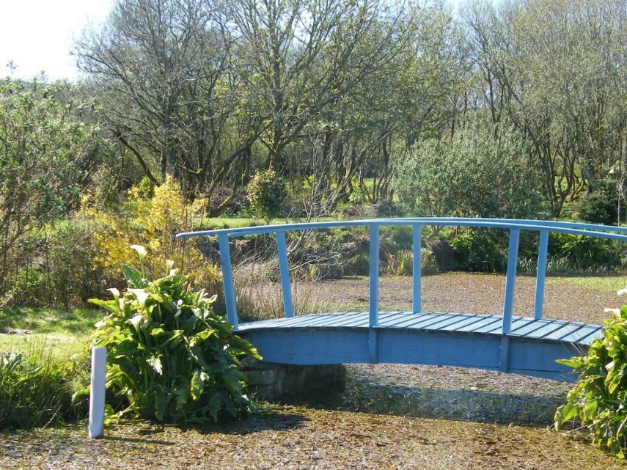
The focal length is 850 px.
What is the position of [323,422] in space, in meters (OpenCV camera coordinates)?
(0.07, 1.46, 6.60)

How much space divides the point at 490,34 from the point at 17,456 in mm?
23945

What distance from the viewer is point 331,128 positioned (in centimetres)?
1926

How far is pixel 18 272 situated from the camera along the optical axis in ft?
33.6

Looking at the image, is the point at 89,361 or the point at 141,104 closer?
the point at 89,361

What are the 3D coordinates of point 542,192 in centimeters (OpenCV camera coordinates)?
(663, -124, 2444)

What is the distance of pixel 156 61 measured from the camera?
58.0ft

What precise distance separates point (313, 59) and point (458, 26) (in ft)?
31.7

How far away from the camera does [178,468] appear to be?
5375mm

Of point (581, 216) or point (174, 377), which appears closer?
point (174, 377)

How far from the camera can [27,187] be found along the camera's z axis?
1001cm

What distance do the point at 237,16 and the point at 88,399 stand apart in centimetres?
1347

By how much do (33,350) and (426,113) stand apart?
18.3 meters

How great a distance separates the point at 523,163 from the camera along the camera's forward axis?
62.1 feet

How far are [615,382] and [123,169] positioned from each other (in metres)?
17.6

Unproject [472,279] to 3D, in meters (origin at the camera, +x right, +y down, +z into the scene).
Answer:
(2.98, 0.84, 15.84)

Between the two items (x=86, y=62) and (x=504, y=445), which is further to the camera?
(x=86, y=62)

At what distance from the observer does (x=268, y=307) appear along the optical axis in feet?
31.0

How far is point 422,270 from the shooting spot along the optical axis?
16446 millimetres

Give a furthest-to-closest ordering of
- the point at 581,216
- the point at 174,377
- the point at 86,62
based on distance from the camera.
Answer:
the point at 581,216
the point at 86,62
the point at 174,377

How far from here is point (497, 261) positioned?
17197mm

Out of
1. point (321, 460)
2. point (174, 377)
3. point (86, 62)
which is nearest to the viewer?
point (321, 460)

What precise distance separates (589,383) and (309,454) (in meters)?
1.95
